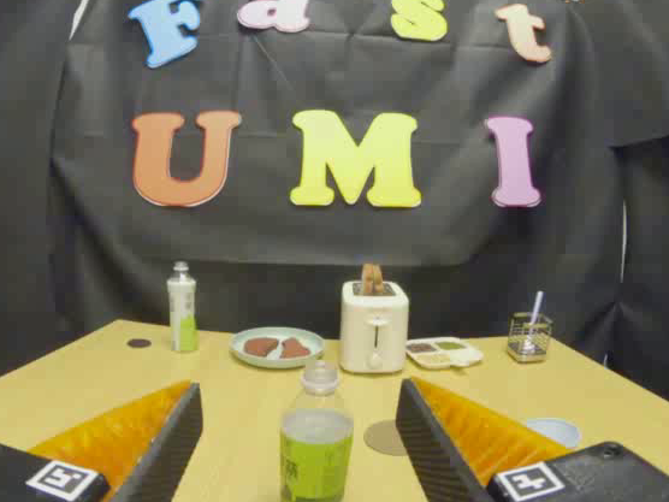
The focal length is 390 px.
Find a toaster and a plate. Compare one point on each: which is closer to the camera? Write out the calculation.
Toaster: pixel (374, 326), depth: about 68.2 cm
Plate: pixel (277, 347), depth: about 80.7 cm
Comparison: 68.2 < 80.7
Answer: toaster
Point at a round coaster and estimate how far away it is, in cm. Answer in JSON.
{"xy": [386, 438], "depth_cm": 44.5}
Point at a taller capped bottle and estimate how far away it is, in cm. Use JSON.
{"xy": [182, 307], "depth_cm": 76.3}
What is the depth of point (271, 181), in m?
1.01
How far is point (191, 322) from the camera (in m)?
0.78
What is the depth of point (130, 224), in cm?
99.3
